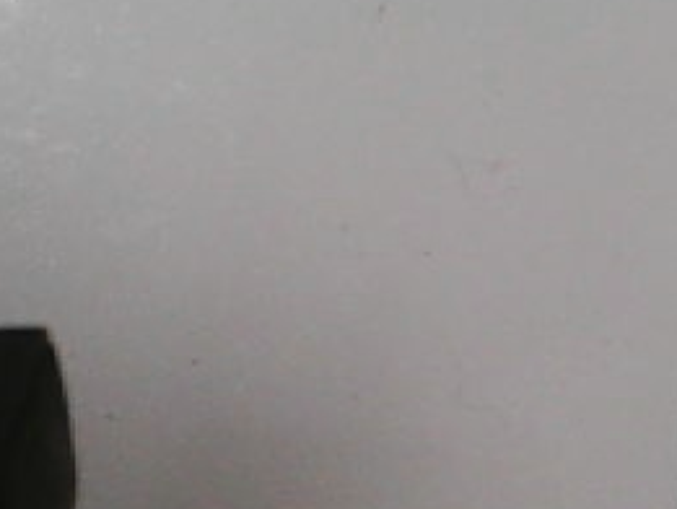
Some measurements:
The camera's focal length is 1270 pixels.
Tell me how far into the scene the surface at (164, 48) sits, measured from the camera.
Roughly 15.3 in from the viewpoint.

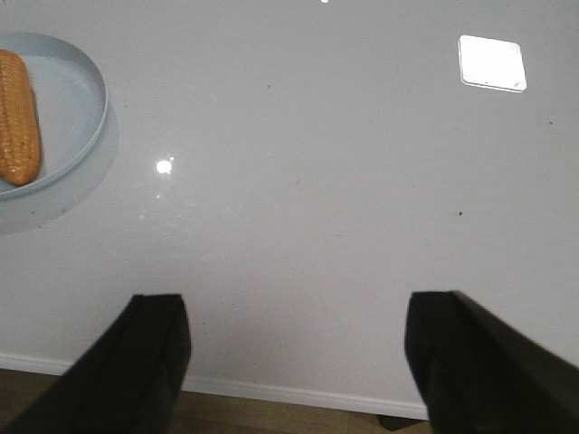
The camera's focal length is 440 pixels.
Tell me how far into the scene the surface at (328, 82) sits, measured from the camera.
Roughly 18.4 in from the viewpoint.

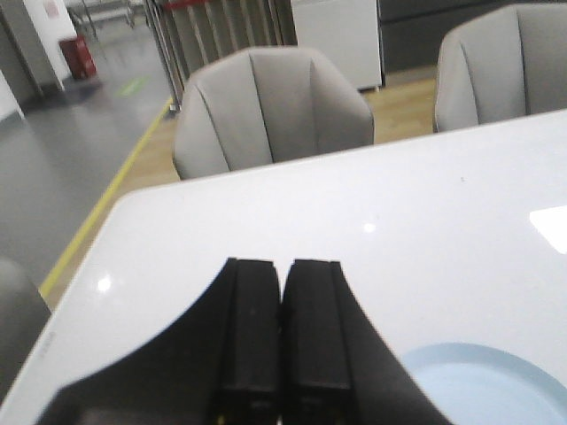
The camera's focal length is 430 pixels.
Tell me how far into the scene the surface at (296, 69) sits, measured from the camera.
Roughly 43.0 in from the viewpoint.

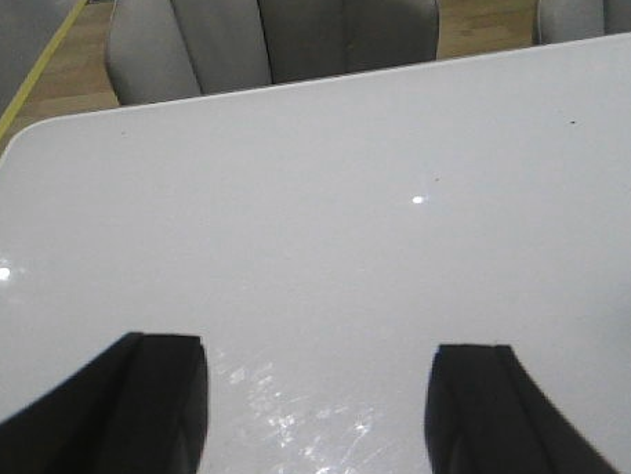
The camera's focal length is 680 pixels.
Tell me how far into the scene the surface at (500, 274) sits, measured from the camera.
Roughly 21.0 in from the viewpoint.

